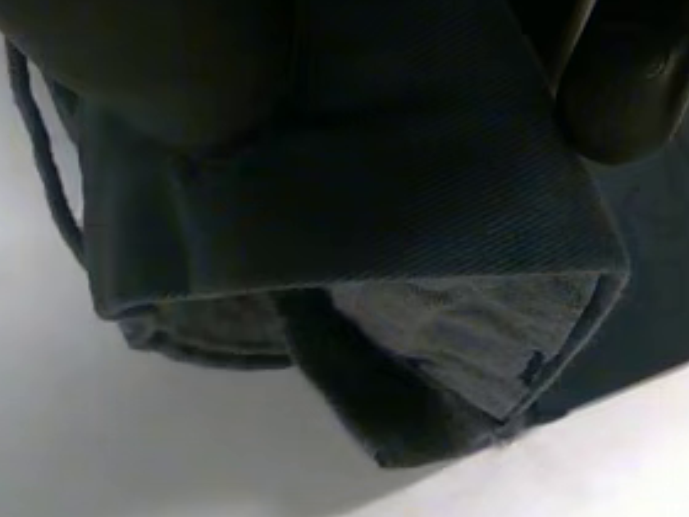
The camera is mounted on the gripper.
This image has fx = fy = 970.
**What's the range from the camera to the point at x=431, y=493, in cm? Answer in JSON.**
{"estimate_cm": 30.8}

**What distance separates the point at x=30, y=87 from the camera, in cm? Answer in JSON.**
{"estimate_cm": 28.0}

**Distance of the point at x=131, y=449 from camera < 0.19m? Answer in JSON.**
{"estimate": false}

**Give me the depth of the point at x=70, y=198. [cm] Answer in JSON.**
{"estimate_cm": 27.5}

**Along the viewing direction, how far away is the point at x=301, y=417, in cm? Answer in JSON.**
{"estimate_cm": 29.3}

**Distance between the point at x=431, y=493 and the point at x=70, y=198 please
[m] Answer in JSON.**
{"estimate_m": 0.140}

